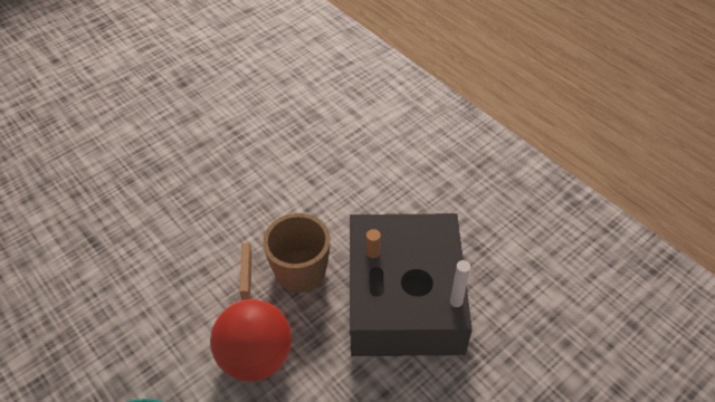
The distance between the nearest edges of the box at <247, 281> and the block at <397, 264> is 92 mm.
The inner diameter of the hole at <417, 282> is 28 mm.
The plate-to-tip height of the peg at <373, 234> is 27 mm.
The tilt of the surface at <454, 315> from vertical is 90 deg.
